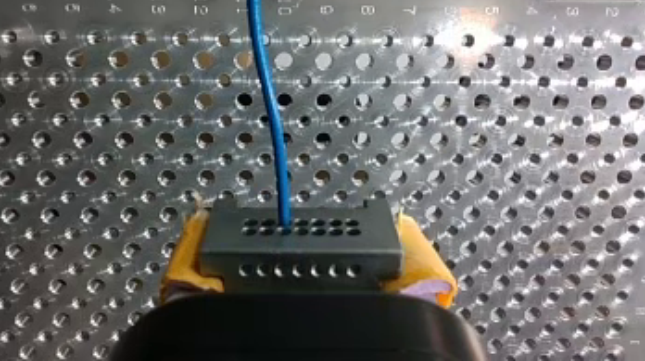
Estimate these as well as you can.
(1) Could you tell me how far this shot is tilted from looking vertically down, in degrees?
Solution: 18 deg
